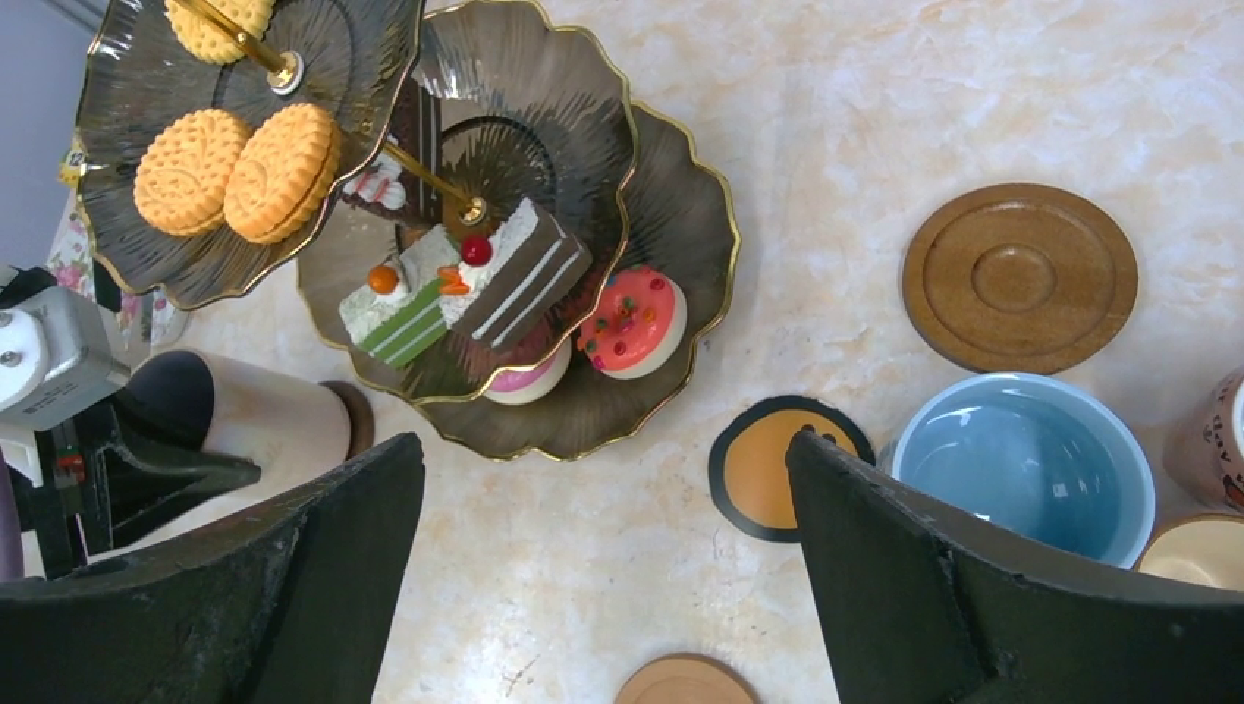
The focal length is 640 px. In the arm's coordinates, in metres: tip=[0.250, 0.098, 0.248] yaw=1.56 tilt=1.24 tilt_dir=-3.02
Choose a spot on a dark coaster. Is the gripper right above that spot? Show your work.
Dark coaster: at (748, 483)
Where the gripper would land: (757, 525)
Gap right in the image ≈ -0.003 m
Gap up in the image ≈ 0.024 m
Image right, in the arm's axes = (cos(yaw), sin(yaw)) = (cos(1.56), sin(1.56)) = (0.011, 1.000)
Image up, in the arm's axes = (-sin(yaw), cos(yaw)) = (-1.000, 0.011)
Move = gap right × image right + gap up × image up = -0.003 × (0.011, 1.000) + 0.024 × (-1.000, 0.011) = (-0.024, -0.003) m
Target = tip + move = (0.250, 0.098) + (-0.024, -0.003) = (0.226, 0.095) m
Distance to move = √((-0.024)² + (-0.003)²) = 0.024 m
Lined up (within 0.02 m)? 0.024 ≥ 0.02, so no
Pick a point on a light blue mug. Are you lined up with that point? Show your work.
Light blue mug: at (1012, 448)
Where the gripper would land: (757, 525)
Gap right in the image ≈ 0.131 m
Gap up in the image ≈ 0.033 m
Image right, in the arm's axes = (cos(yaw), sin(yaw)) = (cos(1.56), sin(1.56)) = (0.011, 1.000)
Image up, in the arm's axes = (-sin(yaw), cos(yaw)) = (-1.000, 0.011)
Move = gap right × image right + gap up × image up = 0.131 × (0.011, 1.000) + 0.033 × (-1.000, 0.011) = (-0.032, 0.131) m
Target = tip + move = (0.250, 0.098) + (-0.032, 0.131) = (0.218, 0.229) m
Distance to move = √((-0.032)² + 0.131²) = 0.135 m
Lined up (within 0.02 m)? 0.135 ≥ 0.02, so no
